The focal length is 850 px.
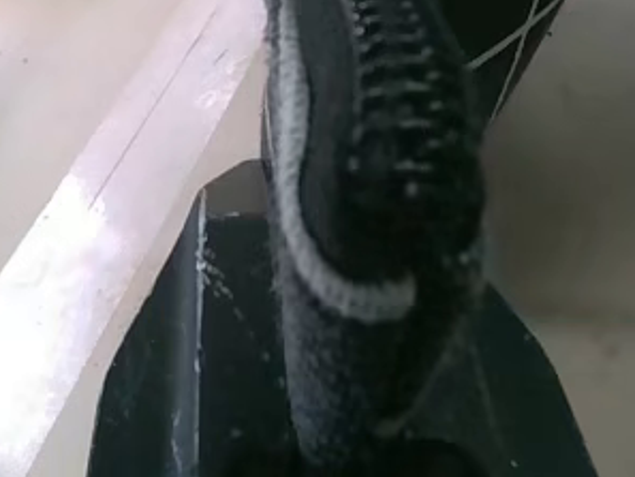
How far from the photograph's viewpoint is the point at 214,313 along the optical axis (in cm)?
6.7

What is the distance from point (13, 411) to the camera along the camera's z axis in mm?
196

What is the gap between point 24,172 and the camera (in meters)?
0.274

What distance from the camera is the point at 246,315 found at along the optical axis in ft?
0.221

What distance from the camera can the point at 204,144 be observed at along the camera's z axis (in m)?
0.241

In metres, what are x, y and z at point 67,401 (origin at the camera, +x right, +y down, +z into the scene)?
(-0.056, 0.036, 0.192)

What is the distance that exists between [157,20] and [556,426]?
0.273 meters

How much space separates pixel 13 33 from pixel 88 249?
181mm

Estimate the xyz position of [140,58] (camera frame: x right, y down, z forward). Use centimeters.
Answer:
(-6.3, -6.4, 29.7)

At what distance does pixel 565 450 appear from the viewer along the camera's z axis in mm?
67

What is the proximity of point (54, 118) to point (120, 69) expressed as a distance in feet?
0.096

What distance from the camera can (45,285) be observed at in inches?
8.87

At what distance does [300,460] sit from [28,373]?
0.518 ft

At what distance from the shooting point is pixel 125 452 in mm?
62

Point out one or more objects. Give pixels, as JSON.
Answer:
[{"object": "grid pouch", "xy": [377, 114]}]
